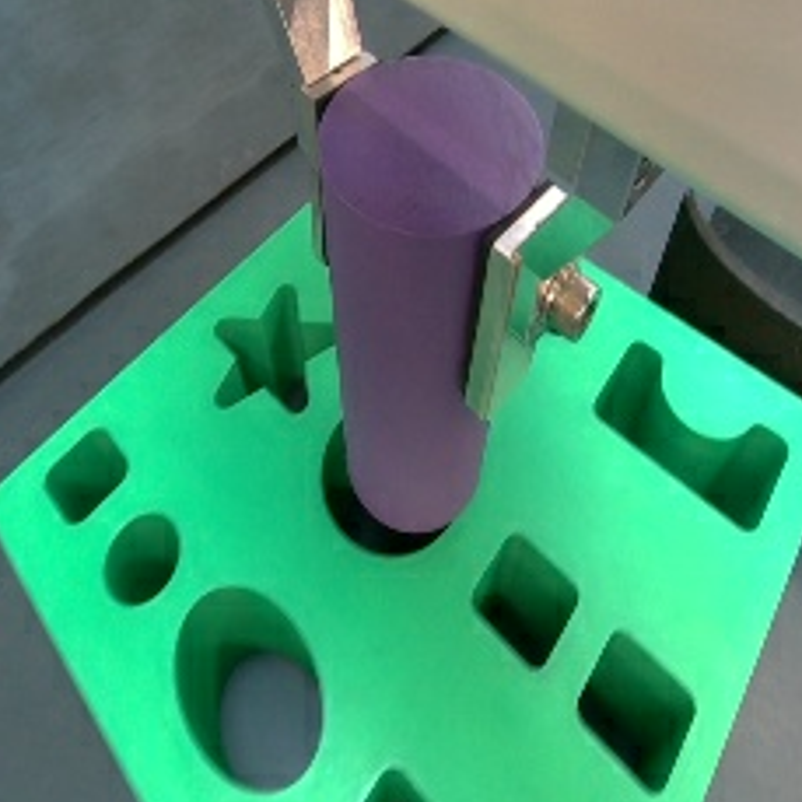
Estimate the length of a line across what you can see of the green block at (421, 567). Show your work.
Actual size ≈ 26.6 cm
Endpoints: (0, 486), (764, 634)
Apparent size = √((764 - 0)² + (634 - 486)²) = 778 px
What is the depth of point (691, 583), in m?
0.175
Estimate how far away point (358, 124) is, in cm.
12.3
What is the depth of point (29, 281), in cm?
30.0
